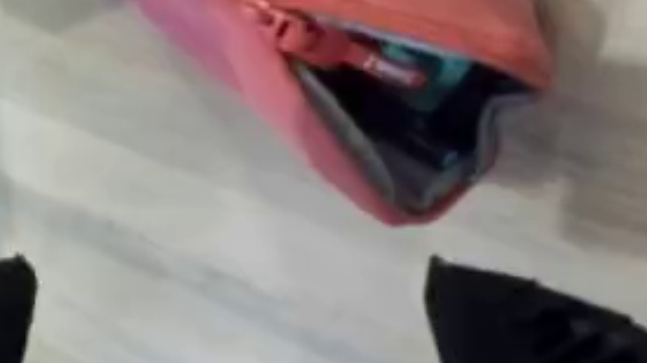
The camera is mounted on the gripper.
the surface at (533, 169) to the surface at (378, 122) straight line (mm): 71
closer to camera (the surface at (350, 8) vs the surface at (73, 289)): surface at (350, 8)
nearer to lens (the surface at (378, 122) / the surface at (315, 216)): surface at (378, 122)
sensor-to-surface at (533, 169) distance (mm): 361
